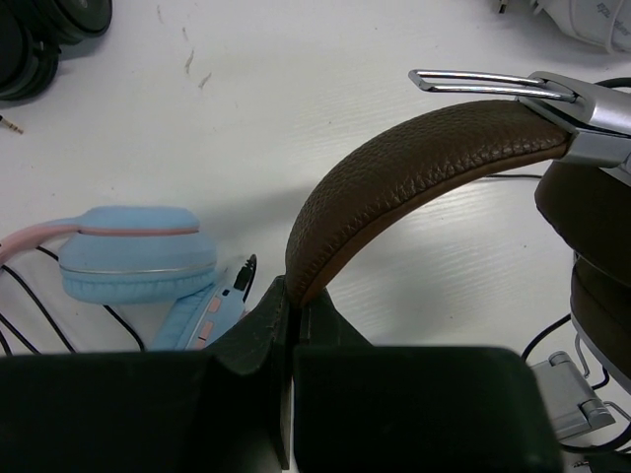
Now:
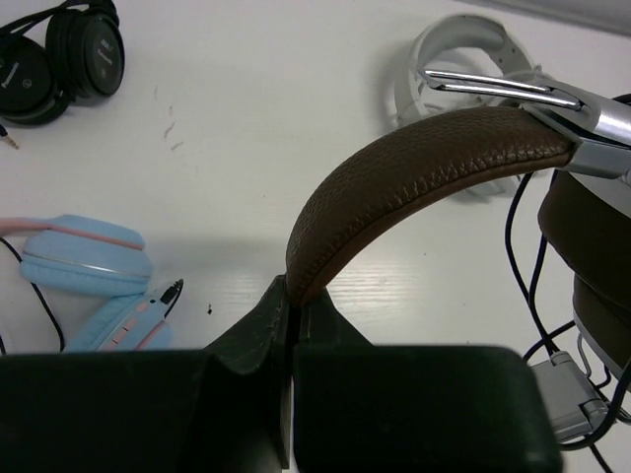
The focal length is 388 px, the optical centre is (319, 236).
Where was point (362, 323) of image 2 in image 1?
[482, 260]
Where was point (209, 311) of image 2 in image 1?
hidden
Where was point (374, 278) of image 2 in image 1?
[489, 200]
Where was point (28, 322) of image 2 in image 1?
[100, 332]
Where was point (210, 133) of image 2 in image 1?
[242, 53]
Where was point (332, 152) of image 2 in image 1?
[408, 39]
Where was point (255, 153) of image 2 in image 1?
[306, 65]
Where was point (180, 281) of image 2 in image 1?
[252, 258]
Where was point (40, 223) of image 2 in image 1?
[68, 225]
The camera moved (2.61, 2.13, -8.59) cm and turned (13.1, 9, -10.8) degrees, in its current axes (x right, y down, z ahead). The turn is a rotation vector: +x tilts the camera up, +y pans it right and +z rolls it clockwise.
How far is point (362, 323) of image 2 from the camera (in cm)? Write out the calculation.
Match in image 1: (482, 260)
Lens distortion: small
With the camera's turn undone = (482, 260) rotated by (-13.1, -9, 10.8) degrees = (405, 373)
Shift in y = 373 - 323 = 50 px
Pixels from centre = 373 - 236 = 137 px
Depth = (focal length * move down - pixels from centre * move ahead) / shift = (388 * 2.13 - 137 * (-8.59)) / 50 = (826.44 - (-1176.83)) / 50 = 2003.27 / 50 = 40.1 cm
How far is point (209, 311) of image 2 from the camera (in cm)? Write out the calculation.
Match in image 1: hidden, so can't triangulate
Depth: about 35.8 cm
